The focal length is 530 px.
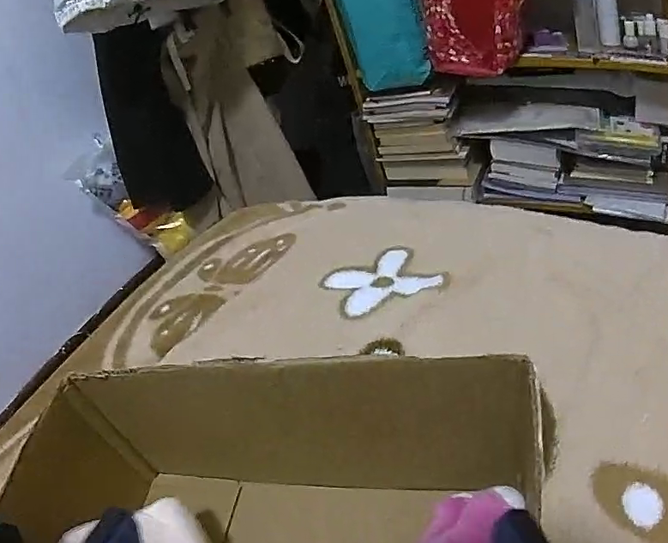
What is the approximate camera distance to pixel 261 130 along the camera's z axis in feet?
3.822

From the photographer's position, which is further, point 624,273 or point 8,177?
point 8,177

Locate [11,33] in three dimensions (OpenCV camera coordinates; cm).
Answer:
(-73.8, -60.6, 99.9)

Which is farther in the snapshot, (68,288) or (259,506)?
(68,288)

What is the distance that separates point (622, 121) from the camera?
0.960m

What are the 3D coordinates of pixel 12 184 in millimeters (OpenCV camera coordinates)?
(-740, -236, 1069)

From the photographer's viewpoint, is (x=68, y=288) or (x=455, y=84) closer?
(x=455, y=84)

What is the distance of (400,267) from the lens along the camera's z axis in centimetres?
46.4

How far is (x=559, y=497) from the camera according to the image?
0.250m

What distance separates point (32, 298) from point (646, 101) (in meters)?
1.441

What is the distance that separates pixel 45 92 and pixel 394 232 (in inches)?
40.58

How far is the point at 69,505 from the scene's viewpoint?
0.822 ft

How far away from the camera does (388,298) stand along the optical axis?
430mm

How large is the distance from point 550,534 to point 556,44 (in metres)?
1.002

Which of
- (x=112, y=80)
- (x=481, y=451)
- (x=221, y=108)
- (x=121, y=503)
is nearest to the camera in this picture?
(x=481, y=451)

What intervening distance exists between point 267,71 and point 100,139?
45.7cm

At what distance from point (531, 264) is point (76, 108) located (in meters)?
1.164

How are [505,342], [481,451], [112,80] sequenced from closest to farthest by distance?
[481,451], [505,342], [112,80]

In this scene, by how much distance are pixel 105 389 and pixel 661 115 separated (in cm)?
109.0

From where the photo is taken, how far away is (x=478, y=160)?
1138mm

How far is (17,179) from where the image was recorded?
1.078m

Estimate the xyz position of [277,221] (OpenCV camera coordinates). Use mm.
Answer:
(-66, -60, 626)

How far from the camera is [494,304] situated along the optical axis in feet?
1.286
